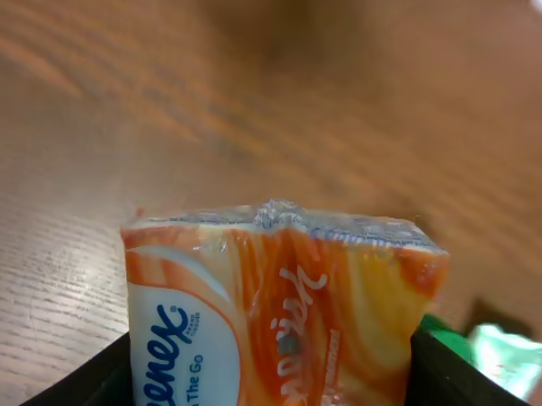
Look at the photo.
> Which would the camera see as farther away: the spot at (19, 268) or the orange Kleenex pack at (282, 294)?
the spot at (19, 268)
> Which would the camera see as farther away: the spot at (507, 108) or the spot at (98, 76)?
the spot at (507, 108)
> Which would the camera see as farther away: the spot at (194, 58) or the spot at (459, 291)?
the spot at (459, 291)
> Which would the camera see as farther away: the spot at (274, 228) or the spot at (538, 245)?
the spot at (538, 245)
